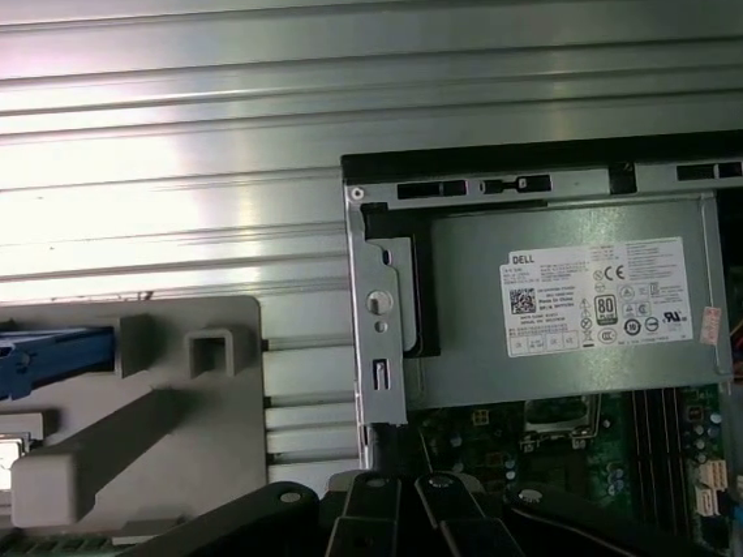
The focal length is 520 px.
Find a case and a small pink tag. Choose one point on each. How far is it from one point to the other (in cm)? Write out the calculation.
Case: pixel (361, 321), depth ~ 19.2 cm
Small pink tag: pixel (711, 318), depth ~ 21.0 cm
Difference across the image ~ 14.4 cm
Depth difference = 21.0 - 19.2 = 1.8 cm
Distance = sqrt(difference across the image**2 + depth difference**2) = sqrt(14.4**2 + 1.8**2) = 14.5 cm
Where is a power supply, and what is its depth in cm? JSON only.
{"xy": [469, 355], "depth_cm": 20.7}
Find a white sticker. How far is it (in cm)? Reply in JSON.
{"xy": [596, 298], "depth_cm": 20.9}
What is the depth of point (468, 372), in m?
0.207
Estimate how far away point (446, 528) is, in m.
0.089
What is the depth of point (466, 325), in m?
0.207
